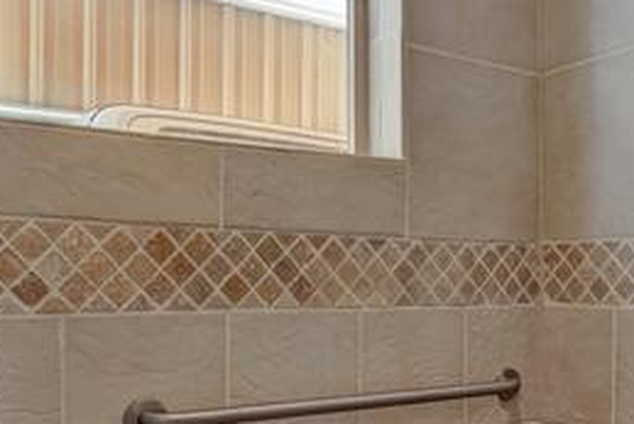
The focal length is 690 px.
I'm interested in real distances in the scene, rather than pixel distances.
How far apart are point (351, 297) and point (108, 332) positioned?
419 millimetres

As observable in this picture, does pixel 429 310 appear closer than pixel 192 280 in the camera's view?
No

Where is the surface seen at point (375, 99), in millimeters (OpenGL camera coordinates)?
(123, 217, -1406)

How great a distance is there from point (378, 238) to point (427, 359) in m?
0.25

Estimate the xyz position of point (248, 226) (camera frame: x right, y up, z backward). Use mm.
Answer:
(-109, -30, -1170)

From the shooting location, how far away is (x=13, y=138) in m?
1.03

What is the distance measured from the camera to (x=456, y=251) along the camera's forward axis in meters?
1.37

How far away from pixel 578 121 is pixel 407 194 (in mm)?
408

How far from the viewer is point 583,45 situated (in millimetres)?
1421

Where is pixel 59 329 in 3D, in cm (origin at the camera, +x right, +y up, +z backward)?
(-37, -17, -103)

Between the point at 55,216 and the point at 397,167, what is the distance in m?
0.60

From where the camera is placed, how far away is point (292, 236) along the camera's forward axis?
1.20 meters

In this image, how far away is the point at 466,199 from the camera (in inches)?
54.7

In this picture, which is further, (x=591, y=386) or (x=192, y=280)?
(x=591, y=386)

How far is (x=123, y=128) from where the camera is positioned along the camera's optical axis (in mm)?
1202

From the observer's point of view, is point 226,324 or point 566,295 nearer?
point 226,324

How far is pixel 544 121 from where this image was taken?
1494 mm

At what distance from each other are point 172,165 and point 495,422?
0.82 metres

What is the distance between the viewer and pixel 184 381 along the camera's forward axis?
3.60 feet

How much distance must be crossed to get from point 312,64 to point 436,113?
0.27 meters

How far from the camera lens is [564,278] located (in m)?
1.41
